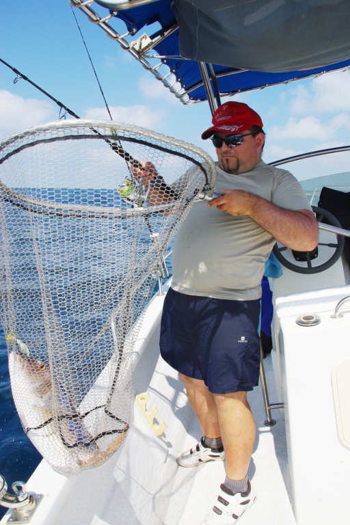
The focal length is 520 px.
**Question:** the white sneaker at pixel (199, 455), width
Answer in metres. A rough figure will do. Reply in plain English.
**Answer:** Approximately 0.1 m.

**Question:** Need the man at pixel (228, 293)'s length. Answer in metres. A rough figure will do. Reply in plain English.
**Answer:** 1.7 m end to end.

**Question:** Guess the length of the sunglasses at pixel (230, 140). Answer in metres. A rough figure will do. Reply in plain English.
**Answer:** Probably 0.2 m.

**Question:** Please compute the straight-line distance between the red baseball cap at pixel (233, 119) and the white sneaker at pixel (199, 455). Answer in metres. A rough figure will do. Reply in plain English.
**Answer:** The distance is about 1.5 m.

